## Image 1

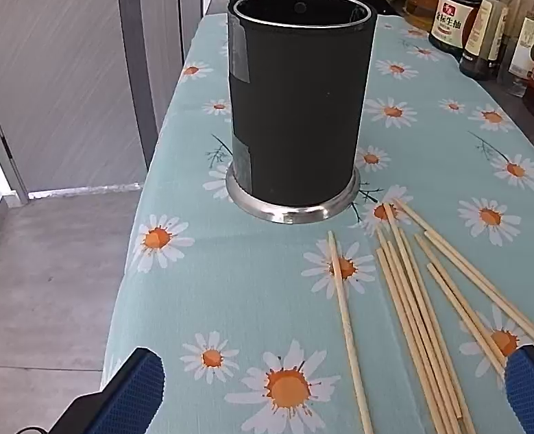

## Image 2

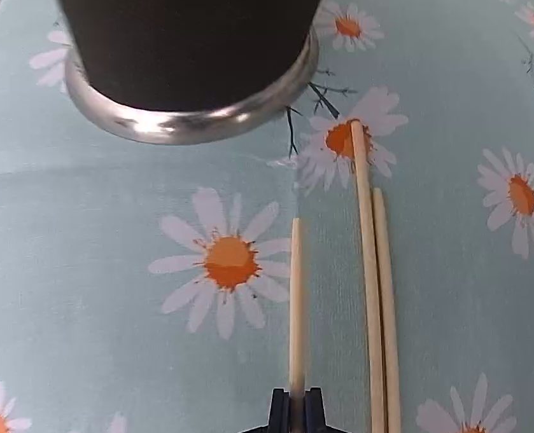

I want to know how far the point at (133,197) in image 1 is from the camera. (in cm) about 171.3 cm
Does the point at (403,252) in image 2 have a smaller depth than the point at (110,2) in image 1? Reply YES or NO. YES
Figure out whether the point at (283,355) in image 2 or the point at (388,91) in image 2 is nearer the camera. the point at (283,355) in image 2
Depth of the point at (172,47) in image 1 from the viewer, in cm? about 131.2 cm
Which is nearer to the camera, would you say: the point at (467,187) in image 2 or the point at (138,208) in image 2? the point at (138,208) in image 2
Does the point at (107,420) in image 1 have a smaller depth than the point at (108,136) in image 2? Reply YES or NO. YES
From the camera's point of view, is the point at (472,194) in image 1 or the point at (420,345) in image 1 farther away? the point at (472,194) in image 1
